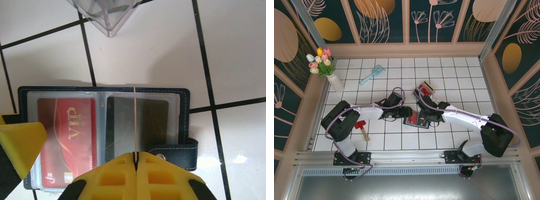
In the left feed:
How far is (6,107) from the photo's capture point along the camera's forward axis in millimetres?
182

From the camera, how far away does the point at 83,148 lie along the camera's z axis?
150 mm

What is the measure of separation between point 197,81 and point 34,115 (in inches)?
5.88

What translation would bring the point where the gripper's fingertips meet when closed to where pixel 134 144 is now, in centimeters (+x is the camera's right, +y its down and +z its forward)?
(-0.1, 0.4, 5.4)

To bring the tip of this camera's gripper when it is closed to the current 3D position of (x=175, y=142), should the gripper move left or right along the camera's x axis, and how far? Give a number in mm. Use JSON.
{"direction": "right", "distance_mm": 35}

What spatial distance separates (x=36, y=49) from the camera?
0.17 metres

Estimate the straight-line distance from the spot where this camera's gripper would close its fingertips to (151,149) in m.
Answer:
0.04

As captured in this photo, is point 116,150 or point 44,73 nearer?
point 116,150

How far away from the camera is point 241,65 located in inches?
5.04

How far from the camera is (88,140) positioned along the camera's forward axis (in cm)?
14.9

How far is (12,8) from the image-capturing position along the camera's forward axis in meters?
0.17

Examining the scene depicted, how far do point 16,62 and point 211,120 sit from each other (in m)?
0.20

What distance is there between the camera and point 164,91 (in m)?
0.14

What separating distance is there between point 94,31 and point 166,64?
0.240ft

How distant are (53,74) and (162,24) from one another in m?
0.11

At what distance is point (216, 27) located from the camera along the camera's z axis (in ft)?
0.42

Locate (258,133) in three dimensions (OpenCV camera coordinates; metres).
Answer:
(0.100, 0.025, 0.130)

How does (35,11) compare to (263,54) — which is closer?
(263,54)

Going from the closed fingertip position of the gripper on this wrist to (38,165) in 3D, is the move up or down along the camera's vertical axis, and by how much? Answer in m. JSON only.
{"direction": "down", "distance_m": 0.028}

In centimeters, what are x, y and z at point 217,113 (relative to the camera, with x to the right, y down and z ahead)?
(7.0, 0.9, 13.5)

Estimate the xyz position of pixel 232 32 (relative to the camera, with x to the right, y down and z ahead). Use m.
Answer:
(0.078, -0.054, 0.127)

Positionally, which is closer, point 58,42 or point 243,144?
point 243,144

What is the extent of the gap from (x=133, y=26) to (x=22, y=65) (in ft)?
0.41

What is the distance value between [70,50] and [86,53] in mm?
17

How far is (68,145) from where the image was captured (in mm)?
152
